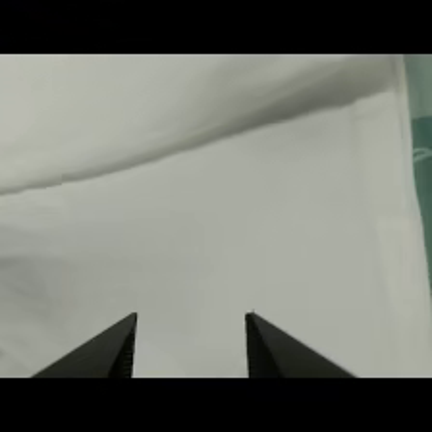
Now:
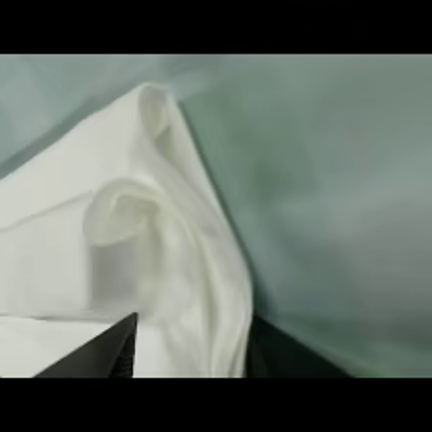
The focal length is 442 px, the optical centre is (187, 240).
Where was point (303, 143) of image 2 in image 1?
out of view
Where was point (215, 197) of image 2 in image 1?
out of view
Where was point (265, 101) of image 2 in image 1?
out of view
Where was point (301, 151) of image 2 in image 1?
out of view
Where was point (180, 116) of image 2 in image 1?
out of view
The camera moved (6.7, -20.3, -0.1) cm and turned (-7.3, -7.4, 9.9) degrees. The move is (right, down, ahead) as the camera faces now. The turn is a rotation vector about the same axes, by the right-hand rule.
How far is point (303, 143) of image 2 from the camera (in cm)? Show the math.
Match in image 1: out of view, so can't triangulate
Estimated depth ≈ 13.4 cm
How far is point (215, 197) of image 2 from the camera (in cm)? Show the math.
Match in image 1: out of view, so can't triangulate
Estimated depth ≈ 16.6 cm
